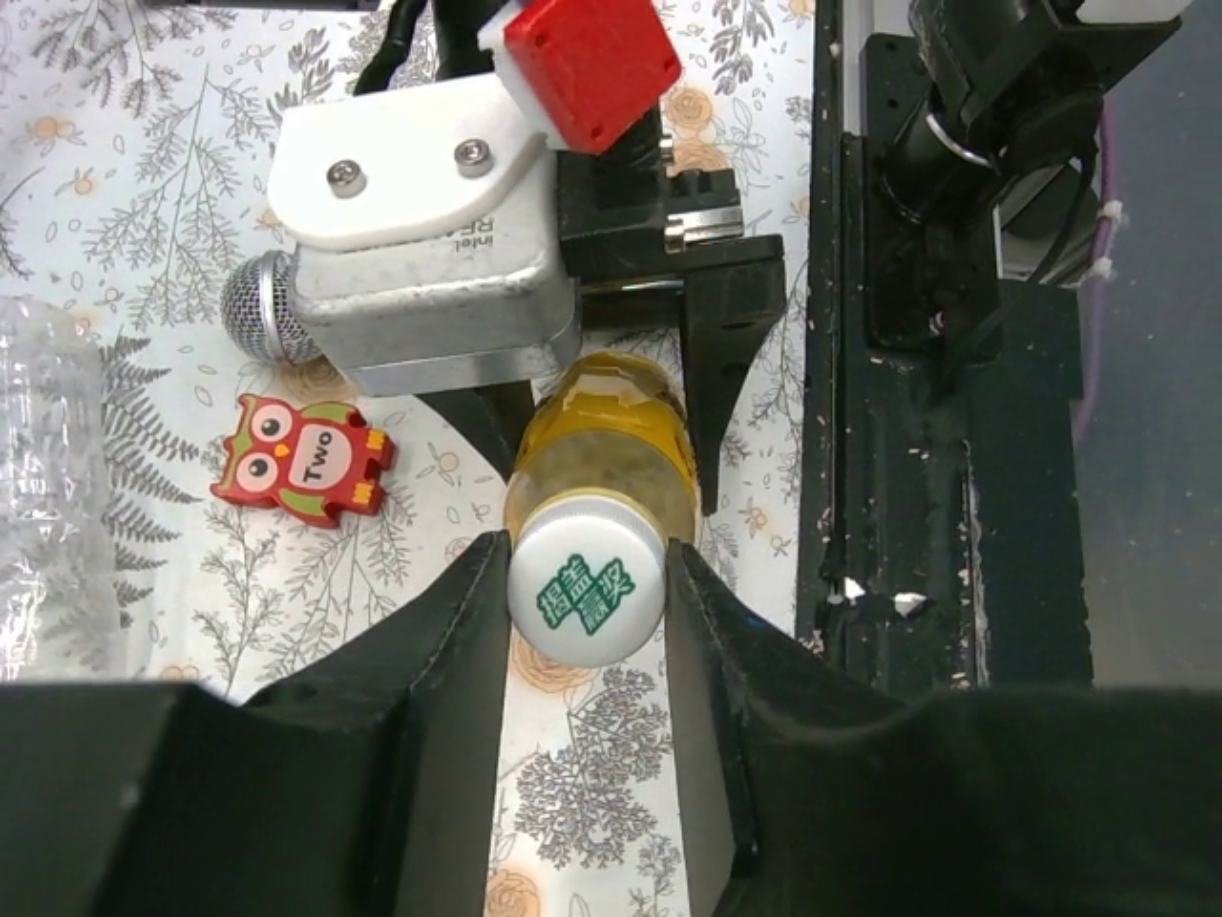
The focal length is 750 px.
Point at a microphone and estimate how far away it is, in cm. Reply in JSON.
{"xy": [260, 323], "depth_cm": 31.7}
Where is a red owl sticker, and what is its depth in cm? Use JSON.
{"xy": [312, 463], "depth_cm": 32.8}
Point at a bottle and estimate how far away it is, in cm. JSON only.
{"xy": [604, 491], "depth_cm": 14.3}
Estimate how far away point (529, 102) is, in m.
0.100
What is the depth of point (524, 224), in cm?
10.8
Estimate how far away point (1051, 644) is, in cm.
34.7
